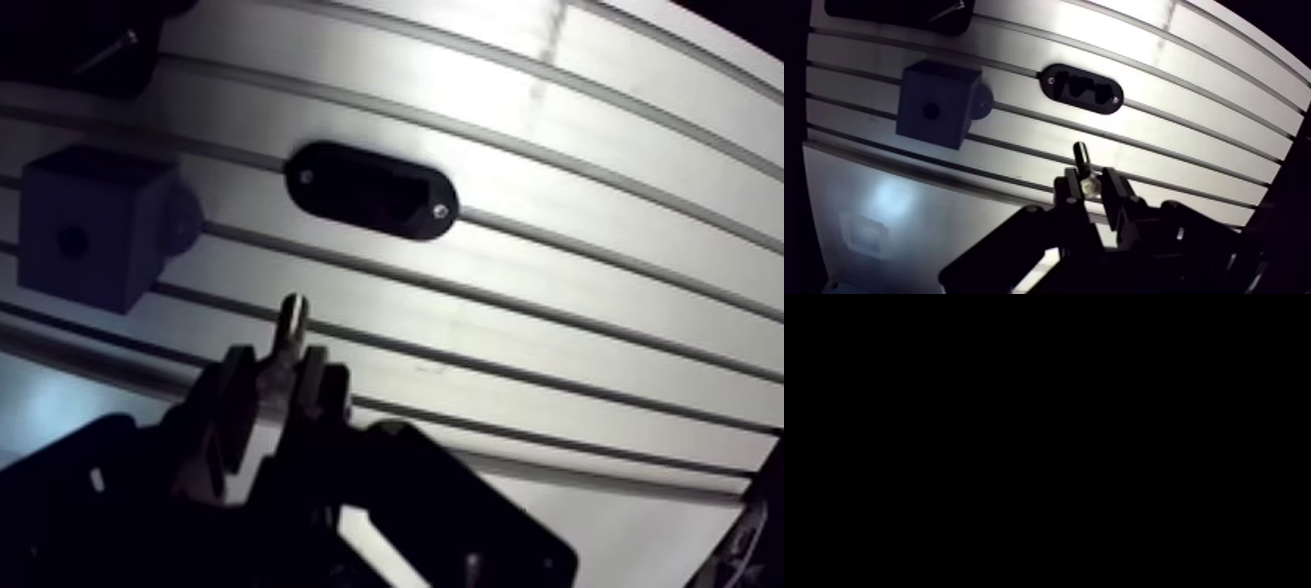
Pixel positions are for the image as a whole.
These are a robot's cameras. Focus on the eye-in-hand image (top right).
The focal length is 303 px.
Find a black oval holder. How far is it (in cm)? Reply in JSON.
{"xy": [1083, 89], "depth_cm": 34.2}
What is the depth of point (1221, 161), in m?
0.406
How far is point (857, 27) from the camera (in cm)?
31.5
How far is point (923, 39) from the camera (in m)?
0.328
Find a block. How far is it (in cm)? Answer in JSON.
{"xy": [937, 103], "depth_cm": 29.2}
